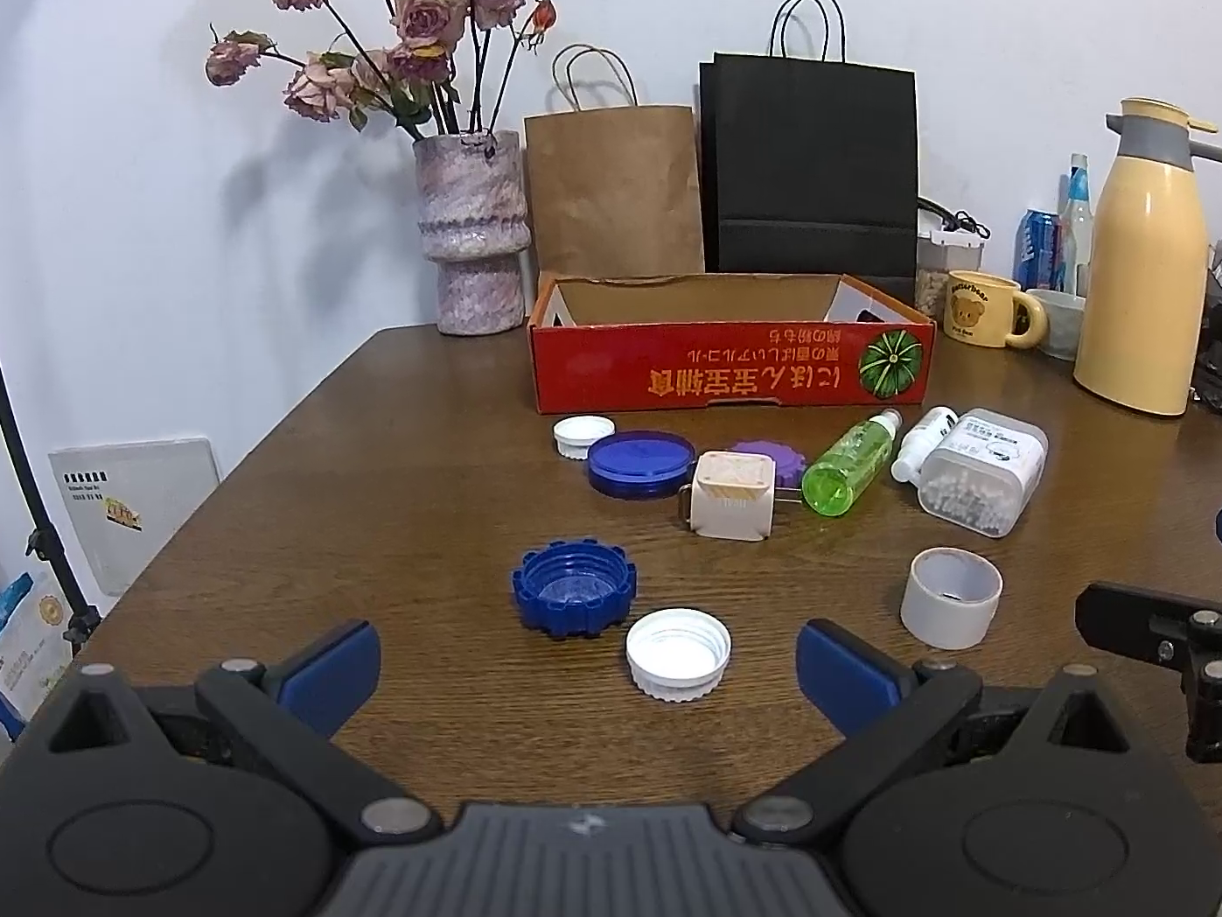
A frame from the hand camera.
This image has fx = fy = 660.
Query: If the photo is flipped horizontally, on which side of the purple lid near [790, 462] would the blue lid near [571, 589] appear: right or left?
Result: Right
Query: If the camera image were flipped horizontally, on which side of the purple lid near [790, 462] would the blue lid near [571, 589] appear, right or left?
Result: Right
